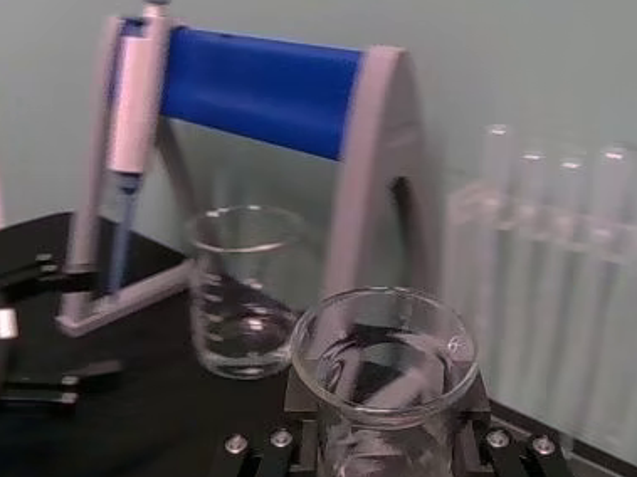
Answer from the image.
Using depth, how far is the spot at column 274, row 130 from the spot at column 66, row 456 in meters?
0.26 metres

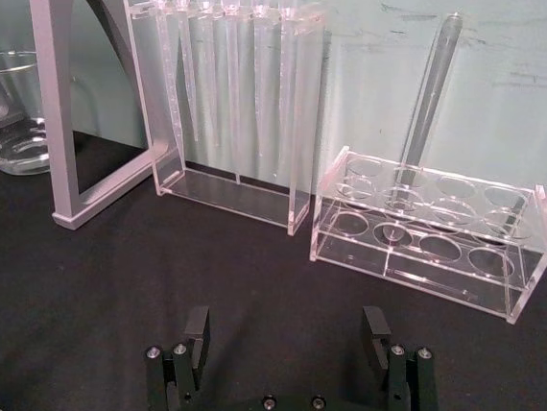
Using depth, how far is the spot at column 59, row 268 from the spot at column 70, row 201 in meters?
0.06 metres

